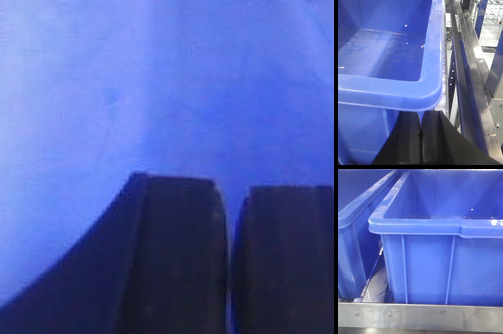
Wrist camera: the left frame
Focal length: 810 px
Can you measure the empty blue bin at (202, 36) to point (59, 104)?
A. 2 inches B. 4 inches

B

Which one's nearer, the empty blue bin at (202, 36) or point (79, 192)?
A. point (79, 192) B. the empty blue bin at (202, 36)

A

Identify the one closer to the camera: point (228, 251) or point (104, 105).
A. point (228, 251) B. point (104, 105)

A

point (226, 280) vs point (59, 104), which is further away
A. point (59, 104) B. point (226, 280)

A

Guess how far point (182, 169) is from the lens.
A. 18 inches B. 50 inches C. 11 inches D. 30 inches

A

how far point (79, 192) from point (333, 40)
A. 9 inches B. 4 inches

A

How far from the camera would you say point (333, 40) is?
A. 22 inches B. 73 inches C. 40 inches

A

Taking depth into account, what's the distance between point (104, 105) and point (226, 280)?
A. 16 inches B. 32 inches

A

